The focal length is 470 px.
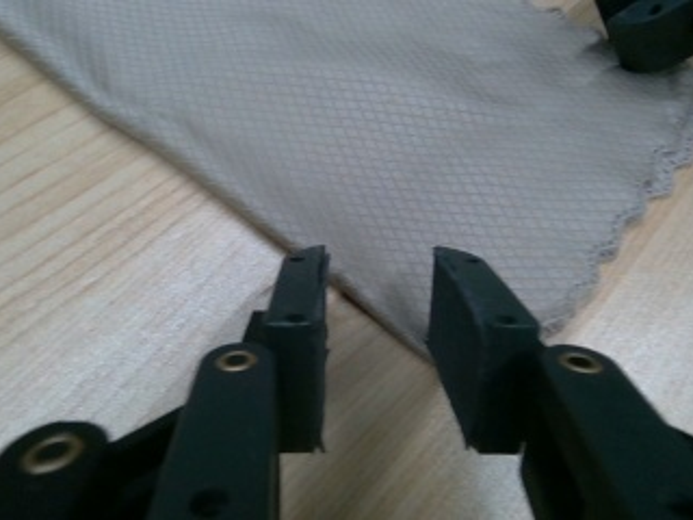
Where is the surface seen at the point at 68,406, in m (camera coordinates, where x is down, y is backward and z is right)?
(0.032, -0.101, -0.061)

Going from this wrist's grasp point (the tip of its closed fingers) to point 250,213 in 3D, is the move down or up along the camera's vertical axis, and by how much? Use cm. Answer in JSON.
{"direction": "up", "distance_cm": 2.0}

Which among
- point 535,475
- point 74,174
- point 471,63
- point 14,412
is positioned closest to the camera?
point 535,475

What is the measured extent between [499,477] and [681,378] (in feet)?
0.166

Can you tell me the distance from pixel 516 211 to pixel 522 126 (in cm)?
3.0

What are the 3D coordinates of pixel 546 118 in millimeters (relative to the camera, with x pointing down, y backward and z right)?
(-42, -141, 60)

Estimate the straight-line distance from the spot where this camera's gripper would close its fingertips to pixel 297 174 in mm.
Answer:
40

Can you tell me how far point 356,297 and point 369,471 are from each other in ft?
0.127

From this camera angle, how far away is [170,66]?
14.2cm

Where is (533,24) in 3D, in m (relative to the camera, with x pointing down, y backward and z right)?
(-0.079, -0.158, 0.063)

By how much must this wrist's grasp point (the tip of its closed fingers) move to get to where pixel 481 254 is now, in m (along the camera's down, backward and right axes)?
(-0.009, -0.008, 0.028)

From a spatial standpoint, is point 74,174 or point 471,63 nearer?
point 74,174

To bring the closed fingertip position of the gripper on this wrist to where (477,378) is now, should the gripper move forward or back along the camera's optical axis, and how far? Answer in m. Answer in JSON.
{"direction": "back", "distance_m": 0.044}

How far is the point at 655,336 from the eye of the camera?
0.376ft

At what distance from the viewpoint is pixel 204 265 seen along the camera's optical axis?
11.7cm

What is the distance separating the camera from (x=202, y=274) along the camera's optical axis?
0.115 metres

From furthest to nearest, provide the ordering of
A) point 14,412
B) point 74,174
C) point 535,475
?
point 74,174, point 14,412, point 535,475

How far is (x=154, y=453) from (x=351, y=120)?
103 millimetres

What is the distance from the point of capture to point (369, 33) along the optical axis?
15.2 centimetres

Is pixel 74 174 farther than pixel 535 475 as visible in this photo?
Yes

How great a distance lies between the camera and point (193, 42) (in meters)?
0.146

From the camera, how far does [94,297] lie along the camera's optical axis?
11.2 cm

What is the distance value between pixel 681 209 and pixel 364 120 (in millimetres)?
91

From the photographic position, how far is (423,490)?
0.098 metres

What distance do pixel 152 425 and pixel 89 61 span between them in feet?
0.416

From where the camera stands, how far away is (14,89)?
5.40 inches
